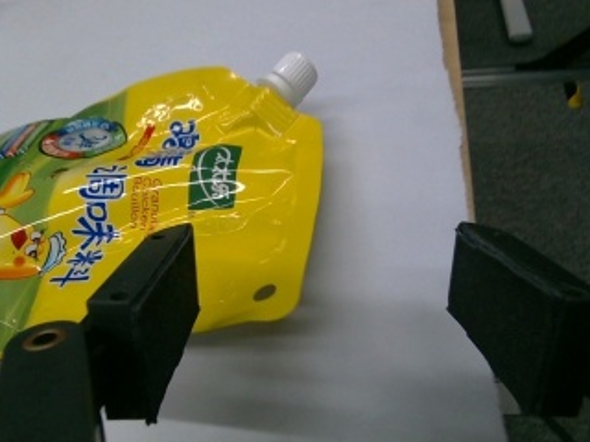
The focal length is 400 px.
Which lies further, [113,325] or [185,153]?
[185,153]

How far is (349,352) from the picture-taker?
0.449ft

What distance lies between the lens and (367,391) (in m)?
0.128

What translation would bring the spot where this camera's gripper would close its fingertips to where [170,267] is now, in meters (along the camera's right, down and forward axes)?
(-0.032, 0.003, -0.033)

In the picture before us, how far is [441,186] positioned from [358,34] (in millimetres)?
147

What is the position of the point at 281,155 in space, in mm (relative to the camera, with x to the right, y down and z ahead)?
(-6, -29, 175)

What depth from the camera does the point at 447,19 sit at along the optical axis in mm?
265

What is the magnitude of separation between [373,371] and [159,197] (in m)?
0.110

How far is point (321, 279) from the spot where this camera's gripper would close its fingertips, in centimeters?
4.7

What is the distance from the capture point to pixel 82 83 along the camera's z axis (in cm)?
29.3

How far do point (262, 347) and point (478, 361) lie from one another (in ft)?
0.235

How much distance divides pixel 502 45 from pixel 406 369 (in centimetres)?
135.4

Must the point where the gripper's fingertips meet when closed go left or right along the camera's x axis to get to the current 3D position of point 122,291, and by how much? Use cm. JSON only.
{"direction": "left", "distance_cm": 3.7}

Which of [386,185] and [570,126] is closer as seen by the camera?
[386,185]

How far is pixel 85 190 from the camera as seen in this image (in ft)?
0.577

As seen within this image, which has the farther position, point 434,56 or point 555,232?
point 555,232

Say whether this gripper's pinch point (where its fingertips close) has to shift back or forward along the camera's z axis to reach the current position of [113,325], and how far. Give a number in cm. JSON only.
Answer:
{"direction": "back", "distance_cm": 4.7}

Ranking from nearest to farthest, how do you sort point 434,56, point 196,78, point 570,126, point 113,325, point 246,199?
point 113,325 < point 246,199 < point 196,78 < point 434,56 < point 570,126

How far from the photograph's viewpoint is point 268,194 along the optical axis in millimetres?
165

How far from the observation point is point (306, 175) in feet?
0.547

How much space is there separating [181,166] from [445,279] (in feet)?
0.385

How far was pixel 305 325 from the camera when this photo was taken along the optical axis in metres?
0.146

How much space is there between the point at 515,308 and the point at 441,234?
0.288ft

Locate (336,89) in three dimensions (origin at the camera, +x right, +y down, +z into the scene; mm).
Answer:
(24, -77, 235)

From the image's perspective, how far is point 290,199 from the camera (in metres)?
0.162

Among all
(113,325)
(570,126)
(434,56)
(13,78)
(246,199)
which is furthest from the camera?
(570,126)

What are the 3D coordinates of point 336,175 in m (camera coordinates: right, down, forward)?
(0.020, -0.021, 0.191)
